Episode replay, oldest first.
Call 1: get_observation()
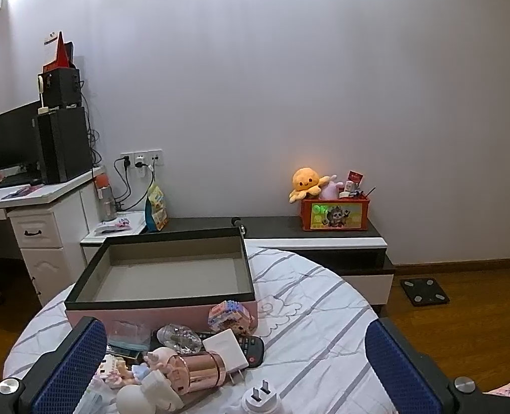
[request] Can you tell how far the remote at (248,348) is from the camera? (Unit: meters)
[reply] 0.357
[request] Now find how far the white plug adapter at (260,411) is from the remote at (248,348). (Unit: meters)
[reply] 0.123
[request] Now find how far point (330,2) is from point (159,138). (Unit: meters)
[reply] 1.167
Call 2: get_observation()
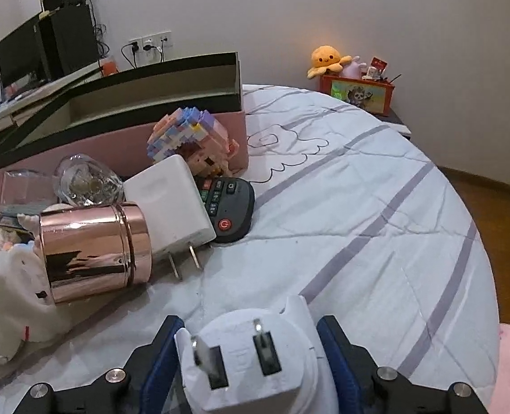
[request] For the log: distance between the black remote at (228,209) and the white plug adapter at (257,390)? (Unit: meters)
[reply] 0.111
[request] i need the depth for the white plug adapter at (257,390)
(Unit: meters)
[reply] 0.063
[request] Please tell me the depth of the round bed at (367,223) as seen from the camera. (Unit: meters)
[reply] 0.157
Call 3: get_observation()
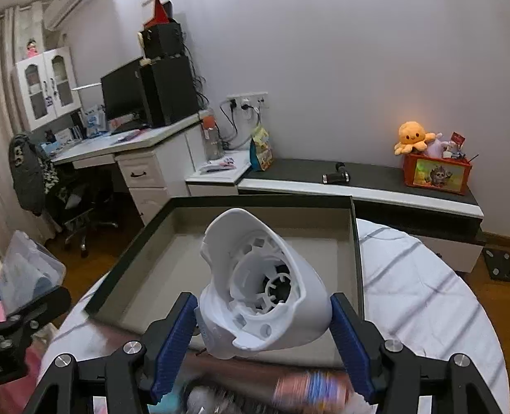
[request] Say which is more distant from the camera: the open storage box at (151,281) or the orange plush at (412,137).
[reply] orange plush
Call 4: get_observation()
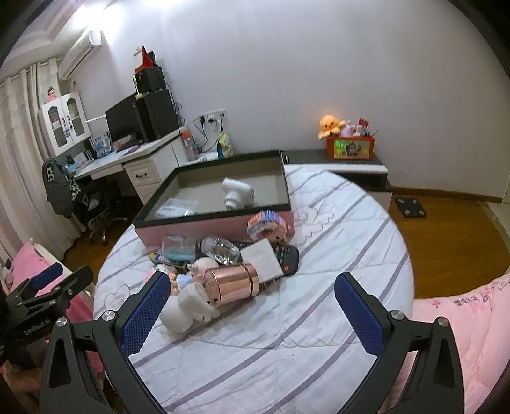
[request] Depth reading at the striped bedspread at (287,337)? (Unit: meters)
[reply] 0.176
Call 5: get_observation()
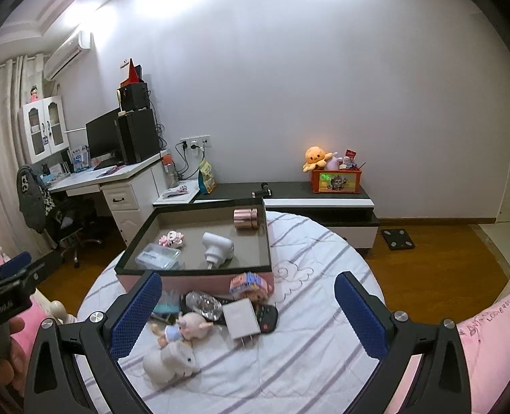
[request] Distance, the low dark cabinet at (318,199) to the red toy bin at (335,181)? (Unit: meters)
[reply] 0.175
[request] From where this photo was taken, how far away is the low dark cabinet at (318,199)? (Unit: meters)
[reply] 1.219
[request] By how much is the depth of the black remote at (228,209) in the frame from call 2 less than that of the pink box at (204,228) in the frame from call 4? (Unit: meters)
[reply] 0.138
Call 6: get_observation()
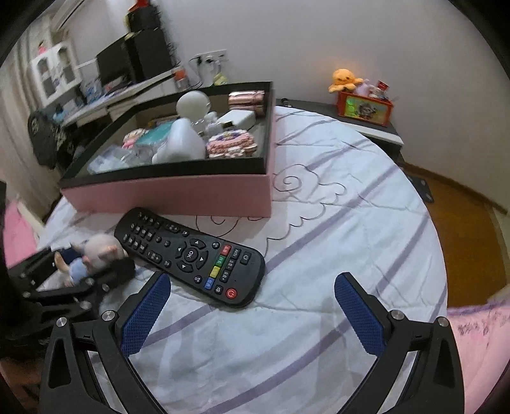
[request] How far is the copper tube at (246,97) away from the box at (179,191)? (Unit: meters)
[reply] 0.194
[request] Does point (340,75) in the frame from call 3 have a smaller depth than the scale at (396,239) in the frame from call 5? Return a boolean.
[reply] true
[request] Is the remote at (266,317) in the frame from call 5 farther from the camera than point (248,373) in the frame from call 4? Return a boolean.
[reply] true
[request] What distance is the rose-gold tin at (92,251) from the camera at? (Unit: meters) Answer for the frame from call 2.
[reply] 0.104
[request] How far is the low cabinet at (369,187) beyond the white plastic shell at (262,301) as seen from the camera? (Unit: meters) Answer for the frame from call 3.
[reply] 0.940
